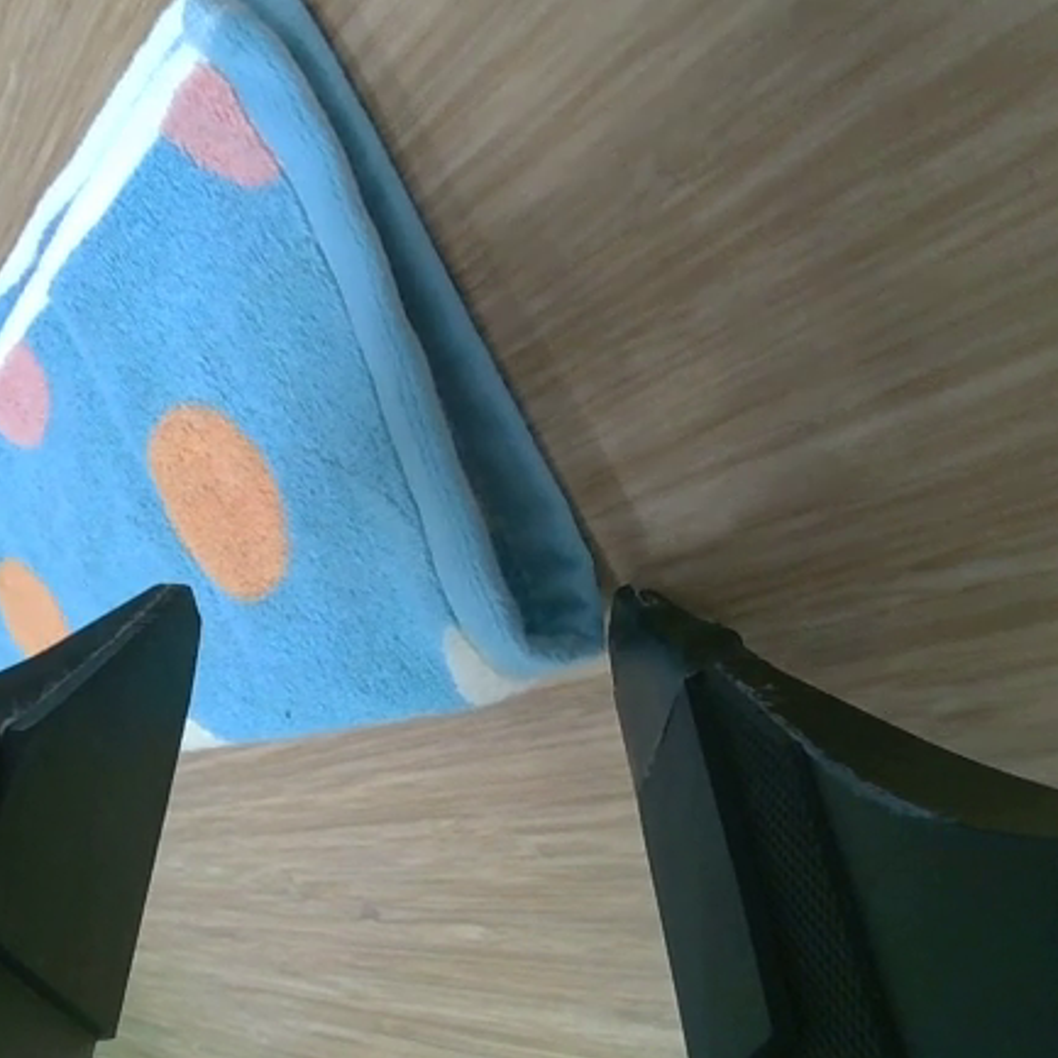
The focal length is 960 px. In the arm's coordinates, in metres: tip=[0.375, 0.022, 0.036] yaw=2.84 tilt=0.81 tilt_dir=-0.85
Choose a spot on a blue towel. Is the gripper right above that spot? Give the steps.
Blue towel: at (223, 382)
Where the gripper would land: (450, 582)
Offset right in the image ≈ -0.064 m
Offset up in the image ≈ 0.017 m
Image right, in the arm's axes = (cos(yaw), sin(yaw)) = (cos(2.84), sin(2.84)) = (-0.955, 0.297)
Image up, in the arm's axes = (-sin(yaw), cos(yaw)) = (-0.297, -0.955)
Move = offset right × image right + offset up × image up = -0.064 × (-0.955, 0.297) + 0.017 × (-0.297, -0.955) = (0.056, -0.035) m
New position = tip + move = (0.375, 0.022) + (0.056, -0.035) = (0.431, -0.013) m
Distance to move = √(0.056² + (-0.035)²) = 0.066 m
Lined up (within 0.02 m)? 0.066 ≥ 0.02, so no
